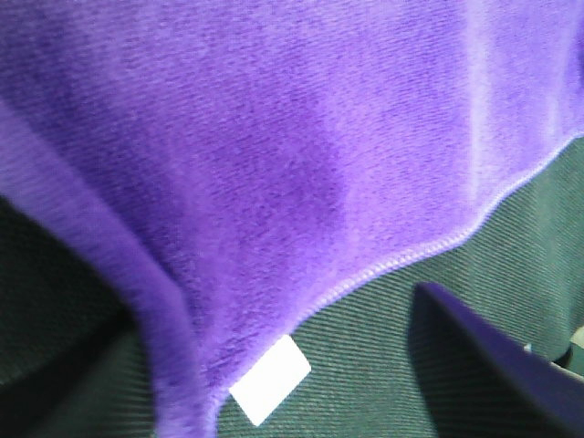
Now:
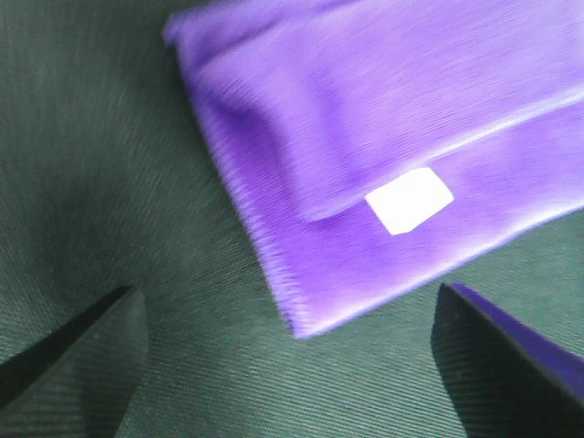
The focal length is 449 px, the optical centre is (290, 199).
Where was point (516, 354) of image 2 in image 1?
on the gripper
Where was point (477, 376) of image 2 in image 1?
on the gripper
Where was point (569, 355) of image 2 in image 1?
on the gripper
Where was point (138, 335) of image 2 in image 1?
on the gripper
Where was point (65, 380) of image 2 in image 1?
on the gripper
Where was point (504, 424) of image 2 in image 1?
on the gripper
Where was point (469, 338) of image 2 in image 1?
on the gripper
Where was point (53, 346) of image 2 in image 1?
on the gripper
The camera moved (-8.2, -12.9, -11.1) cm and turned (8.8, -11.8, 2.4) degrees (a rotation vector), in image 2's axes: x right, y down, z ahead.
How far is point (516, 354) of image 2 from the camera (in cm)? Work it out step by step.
Same point in image 1: it moves with the camera, so can't triangulate
Depth by eye ~ 8.4 cm
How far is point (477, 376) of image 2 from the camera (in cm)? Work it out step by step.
Same point in image 1: it moves with the camera, so can't triangulate
Depth by eye ~ 9.8 cm
